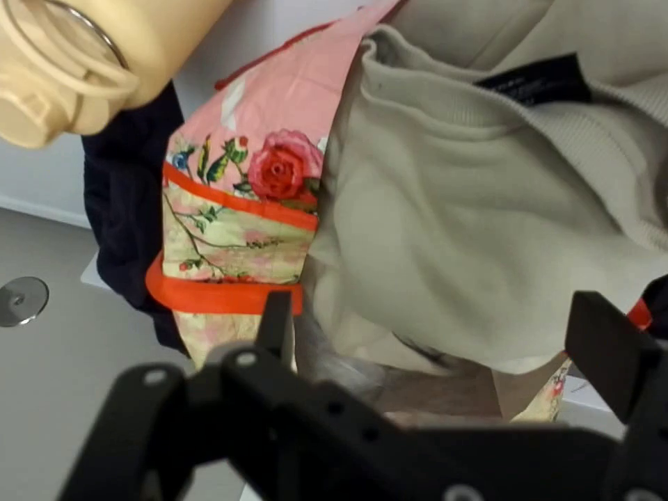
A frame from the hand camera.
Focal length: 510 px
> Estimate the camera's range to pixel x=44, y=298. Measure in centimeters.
about 90.1 centimeters
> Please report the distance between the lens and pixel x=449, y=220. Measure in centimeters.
about 30.6 centimeters
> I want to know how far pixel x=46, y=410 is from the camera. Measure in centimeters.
about 79.9 centimeters
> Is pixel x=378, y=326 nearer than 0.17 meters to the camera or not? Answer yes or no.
no
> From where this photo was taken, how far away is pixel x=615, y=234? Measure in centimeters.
about 26.2 centimeters
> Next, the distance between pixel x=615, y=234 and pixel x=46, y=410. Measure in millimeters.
about 843 millimeters
